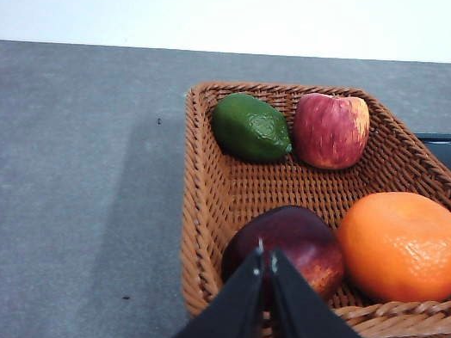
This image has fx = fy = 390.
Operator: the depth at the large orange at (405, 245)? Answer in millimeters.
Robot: ~216 mm
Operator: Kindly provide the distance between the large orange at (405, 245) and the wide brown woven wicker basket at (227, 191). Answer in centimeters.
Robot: ~16.0 cm
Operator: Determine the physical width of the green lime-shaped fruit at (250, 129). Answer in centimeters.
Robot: ~5.5 cm
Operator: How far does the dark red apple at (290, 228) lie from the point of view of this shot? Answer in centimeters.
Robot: ~21.2 cm
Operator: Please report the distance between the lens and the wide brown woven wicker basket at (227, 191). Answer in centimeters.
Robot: ~33.0 cm
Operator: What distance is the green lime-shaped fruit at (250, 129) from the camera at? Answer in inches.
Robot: ~13.7 in
